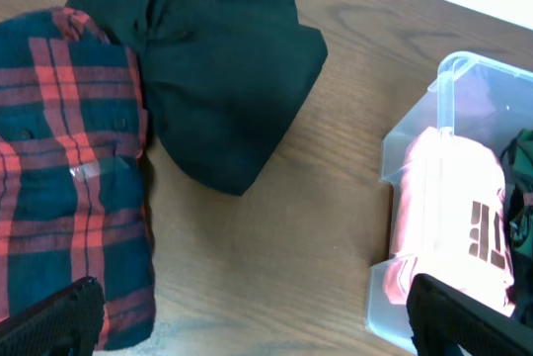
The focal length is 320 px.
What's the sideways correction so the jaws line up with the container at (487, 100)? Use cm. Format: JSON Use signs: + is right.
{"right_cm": 24.6}
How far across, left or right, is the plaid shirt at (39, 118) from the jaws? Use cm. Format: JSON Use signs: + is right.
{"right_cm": -17.6}
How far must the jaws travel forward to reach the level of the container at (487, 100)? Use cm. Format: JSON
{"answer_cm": 25.9}
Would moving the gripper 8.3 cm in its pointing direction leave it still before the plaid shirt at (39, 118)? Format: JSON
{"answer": true}
